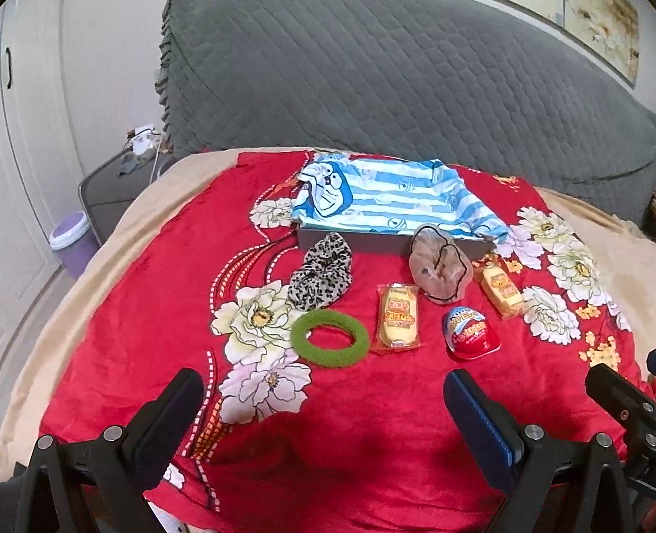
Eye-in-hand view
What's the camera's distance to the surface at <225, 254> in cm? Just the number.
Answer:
40.0
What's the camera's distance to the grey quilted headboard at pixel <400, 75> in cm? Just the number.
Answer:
65.9
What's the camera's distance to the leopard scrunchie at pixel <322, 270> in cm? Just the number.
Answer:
36.9
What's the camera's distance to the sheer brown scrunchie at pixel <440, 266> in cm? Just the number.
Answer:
36.8
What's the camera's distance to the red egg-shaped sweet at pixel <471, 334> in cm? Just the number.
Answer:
27.4
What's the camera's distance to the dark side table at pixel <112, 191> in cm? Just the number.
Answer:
78.8
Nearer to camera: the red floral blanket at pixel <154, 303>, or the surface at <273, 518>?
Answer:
surface at <273, 518>
